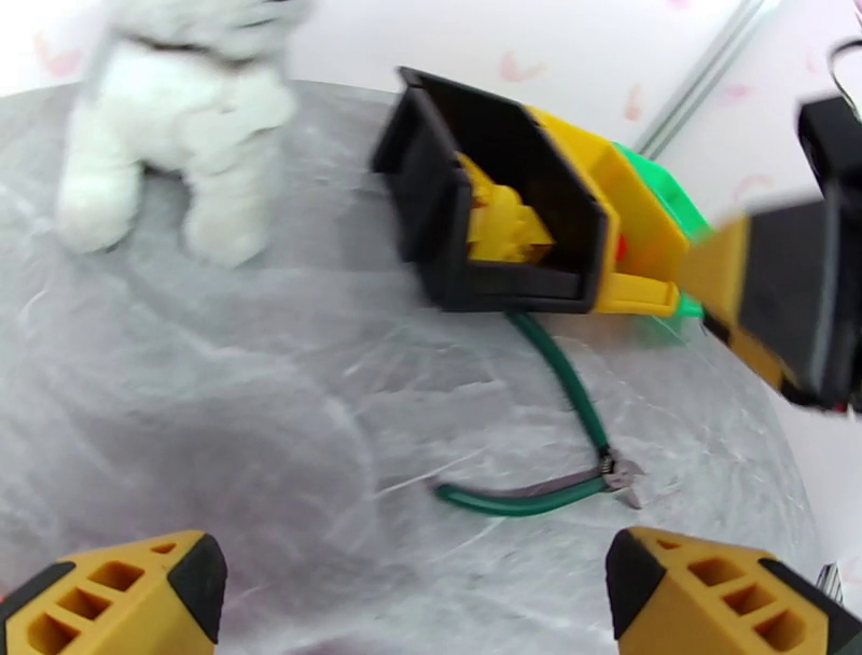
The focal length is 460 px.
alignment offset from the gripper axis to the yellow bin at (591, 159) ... 17.1cm right, then 5.7cm up
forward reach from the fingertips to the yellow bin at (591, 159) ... 37.7cm
